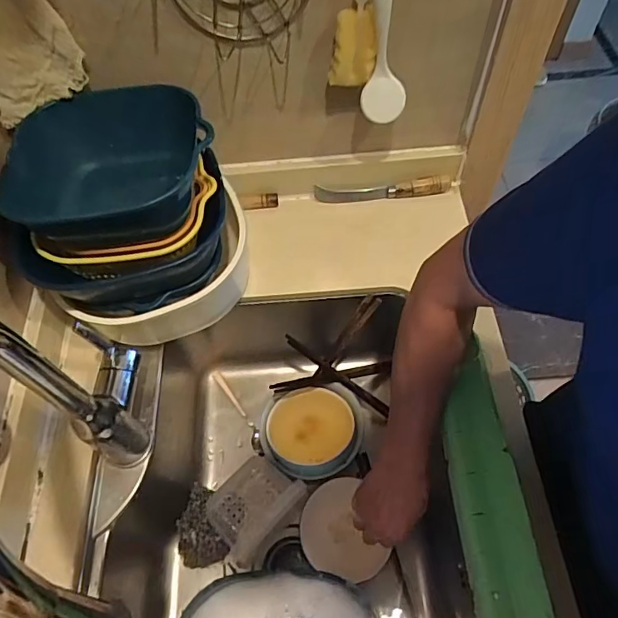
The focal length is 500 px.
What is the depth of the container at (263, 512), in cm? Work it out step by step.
Edges: (300, 480), (230, 562)
Real size parallel to the image plane ≈ 14.0 cm
Apparent size = √((300 − 230)² + (562 − 480)²) = 108 px
Distance from the camera = focal length × real size ÷ apparent size = 500 × 14.0 ÷ 108 = 64.8 cm
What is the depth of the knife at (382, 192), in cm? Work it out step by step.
Edges: (313, 196), (451, 185)
Real size parallel to the image plane ≈ 21.1 cm
Apparent size = √((451 − 313)² + (196 − 185)²) = 138 px
Distance from the camera = focal length × real size ÷ apparent size = 500 × 21.1 ÷ 138 = 76.4 cm
